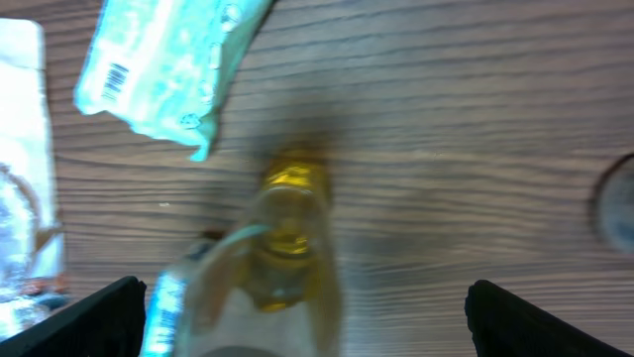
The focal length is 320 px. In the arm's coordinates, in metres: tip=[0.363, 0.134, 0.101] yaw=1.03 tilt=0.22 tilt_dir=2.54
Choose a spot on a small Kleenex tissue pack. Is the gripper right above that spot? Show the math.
Small Kleenex tissue pack: pixel (170, 44)
Where the gripper would land: (312, 196)
Error right in the picture ≈ -0.071 m
Error up in the picture ≈ 0.086 m
Picture right, in the arm's axes = (cos(yaw), sin(yaw)) = (cos(1.03), sin(1.03)) = (0.515, 0.857)
Picture up, in the arm's axes = (-sin(yaw), cos(yaw)) = (-0.857, 0.515)
Move = error right · picture right + error up · picture up = -0.071 · (0.515, 0.857) + 0.086 · (-0.857, 0.515) = (-0.110, -0.017) m
Goal = tip + move = (0.363, 0.134) + (-0.110, -0.017) = (0.253, 0.117) m
Length of the move = √((-0.110)² + (-0.017)²) = 0.111 m
Lined up (within 0.02 m)? 0.111 ≥ 0.02, so no
